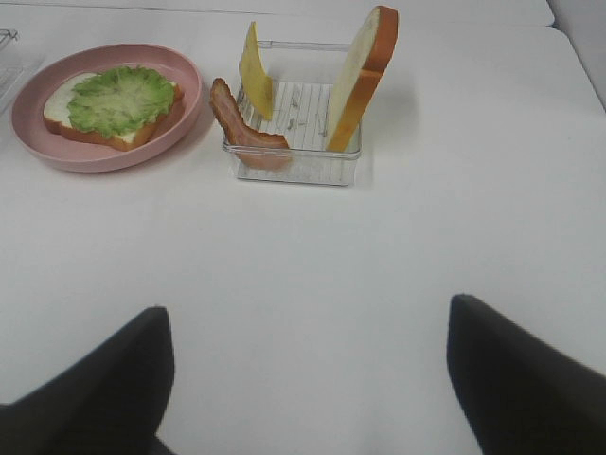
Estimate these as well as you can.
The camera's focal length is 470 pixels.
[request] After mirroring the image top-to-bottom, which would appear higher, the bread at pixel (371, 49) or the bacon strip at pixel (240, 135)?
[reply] The bacon strip.
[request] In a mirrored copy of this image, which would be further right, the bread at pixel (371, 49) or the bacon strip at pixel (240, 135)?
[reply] The bacon strip.
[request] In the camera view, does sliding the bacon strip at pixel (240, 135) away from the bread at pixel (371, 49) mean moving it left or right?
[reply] Left.
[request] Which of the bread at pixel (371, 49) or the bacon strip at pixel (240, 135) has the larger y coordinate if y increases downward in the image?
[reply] The bacon strip.
